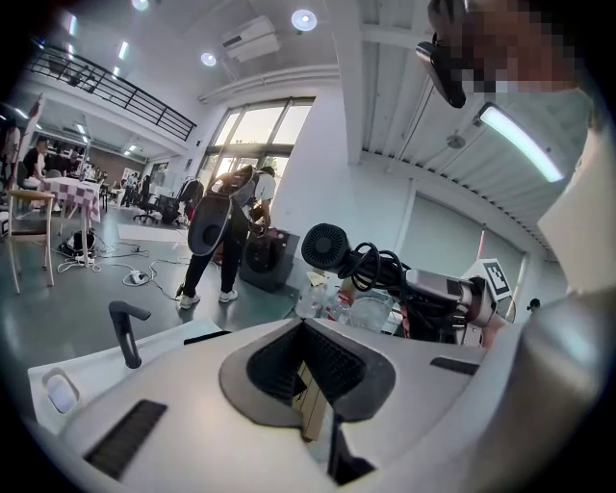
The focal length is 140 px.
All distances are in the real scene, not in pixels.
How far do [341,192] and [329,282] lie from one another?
1564 mm

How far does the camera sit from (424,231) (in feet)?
6.939

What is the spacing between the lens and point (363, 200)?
2.291 meters

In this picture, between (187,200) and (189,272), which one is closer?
(189,272)

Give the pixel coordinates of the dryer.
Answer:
(327, 249)

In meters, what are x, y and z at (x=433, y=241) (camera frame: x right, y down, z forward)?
(2.219, -0.092, 2.072)

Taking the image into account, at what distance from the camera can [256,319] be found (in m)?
1.297

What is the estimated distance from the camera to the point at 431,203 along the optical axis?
2.088m

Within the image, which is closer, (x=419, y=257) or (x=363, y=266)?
(x=363, y=266)

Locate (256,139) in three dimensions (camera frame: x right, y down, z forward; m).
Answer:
(-1.335, -2.885, 3.284)

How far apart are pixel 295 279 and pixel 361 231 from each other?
1350mm

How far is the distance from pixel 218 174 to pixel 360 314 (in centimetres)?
474.1

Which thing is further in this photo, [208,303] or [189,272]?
[208,303]

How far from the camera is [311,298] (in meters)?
1.711

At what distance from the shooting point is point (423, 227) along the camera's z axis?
212.2cm

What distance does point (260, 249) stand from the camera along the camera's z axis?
191.7 centimetres

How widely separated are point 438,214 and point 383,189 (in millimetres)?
1139

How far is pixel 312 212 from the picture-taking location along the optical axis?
2515 millimetres
